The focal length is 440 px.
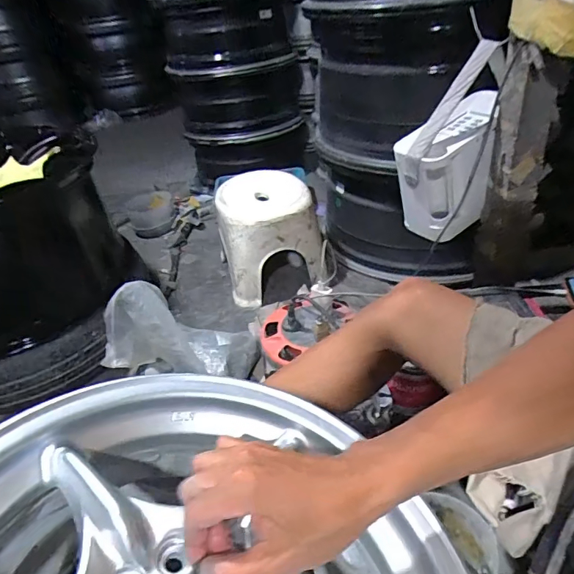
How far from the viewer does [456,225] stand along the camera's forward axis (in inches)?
28.37

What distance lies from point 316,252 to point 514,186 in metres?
0.458

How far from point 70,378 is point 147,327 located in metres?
0.229

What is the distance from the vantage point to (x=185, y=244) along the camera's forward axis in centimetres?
128.1

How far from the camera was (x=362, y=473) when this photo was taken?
306 millimetres

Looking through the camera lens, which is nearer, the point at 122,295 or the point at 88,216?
the point at 122,295

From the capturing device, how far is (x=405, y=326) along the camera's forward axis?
1.914 feet

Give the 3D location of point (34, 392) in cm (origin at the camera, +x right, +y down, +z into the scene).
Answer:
(-48.1, 20.0, 84.2)

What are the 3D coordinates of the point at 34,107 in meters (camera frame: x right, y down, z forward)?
(-1.171, -0.833, 2.056)

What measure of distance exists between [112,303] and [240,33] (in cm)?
82.1

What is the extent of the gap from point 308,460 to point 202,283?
873 mm

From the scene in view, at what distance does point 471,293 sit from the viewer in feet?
2.482

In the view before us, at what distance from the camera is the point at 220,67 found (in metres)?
1.205

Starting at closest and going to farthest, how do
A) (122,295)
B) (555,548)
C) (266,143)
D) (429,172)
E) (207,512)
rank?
(207,512), (555,548), (429,172), (122,295), (266,143)

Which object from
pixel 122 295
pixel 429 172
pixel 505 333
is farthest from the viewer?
pixel 122 295

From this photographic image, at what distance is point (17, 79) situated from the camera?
1.920 m

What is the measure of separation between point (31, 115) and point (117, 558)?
7.559 ft

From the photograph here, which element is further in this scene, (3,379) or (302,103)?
(302,103)

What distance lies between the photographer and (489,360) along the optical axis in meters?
0.509

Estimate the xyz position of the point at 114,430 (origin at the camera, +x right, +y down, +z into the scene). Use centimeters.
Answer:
(-15.8, 13.1, 40.4)

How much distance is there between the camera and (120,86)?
1.873 metres

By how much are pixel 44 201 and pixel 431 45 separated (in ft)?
2.566

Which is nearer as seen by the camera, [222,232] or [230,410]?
[230,410]
